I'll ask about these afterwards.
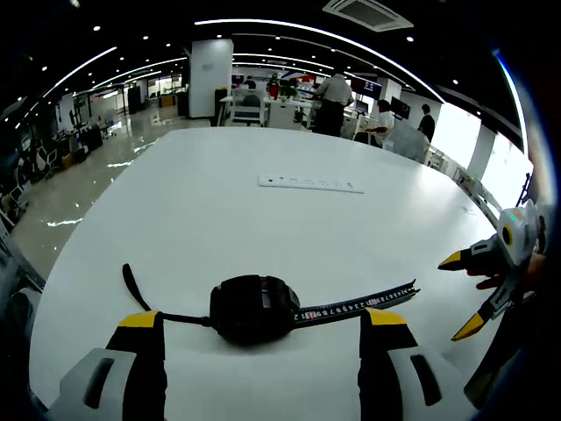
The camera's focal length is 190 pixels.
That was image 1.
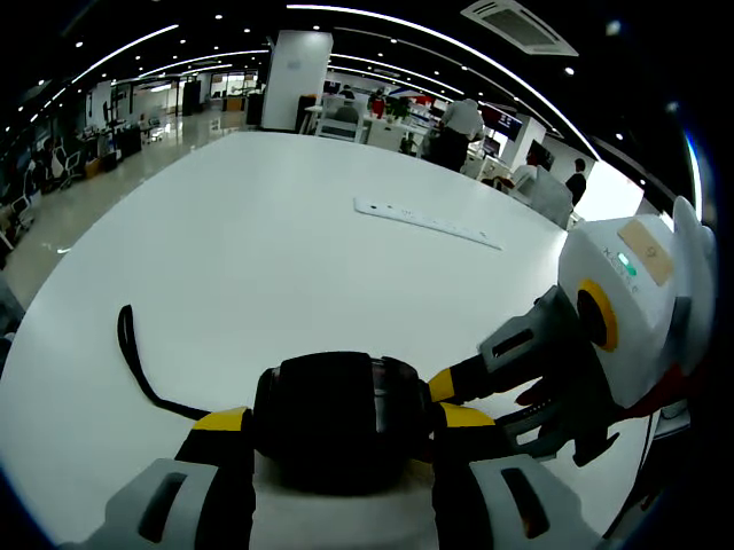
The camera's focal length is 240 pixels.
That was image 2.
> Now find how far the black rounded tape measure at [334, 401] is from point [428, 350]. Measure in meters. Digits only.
0.15
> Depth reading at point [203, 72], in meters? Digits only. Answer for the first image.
3.55
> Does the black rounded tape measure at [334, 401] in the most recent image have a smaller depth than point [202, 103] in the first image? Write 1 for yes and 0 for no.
1
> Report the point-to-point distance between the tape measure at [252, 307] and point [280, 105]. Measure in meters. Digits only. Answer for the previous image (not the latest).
3.51
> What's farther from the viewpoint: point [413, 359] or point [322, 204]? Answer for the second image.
point [322, 204]
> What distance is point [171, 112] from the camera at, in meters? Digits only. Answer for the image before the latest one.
4.41
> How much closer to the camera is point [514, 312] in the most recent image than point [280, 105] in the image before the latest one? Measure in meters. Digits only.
2.61
